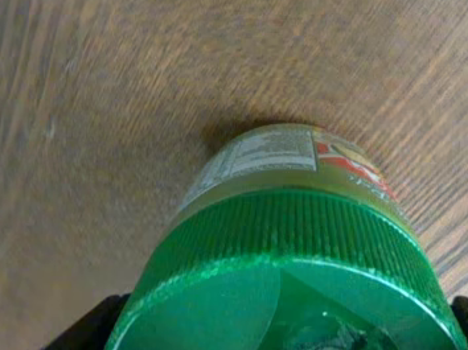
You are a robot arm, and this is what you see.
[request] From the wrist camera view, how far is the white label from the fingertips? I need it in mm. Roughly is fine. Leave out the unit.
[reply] 42
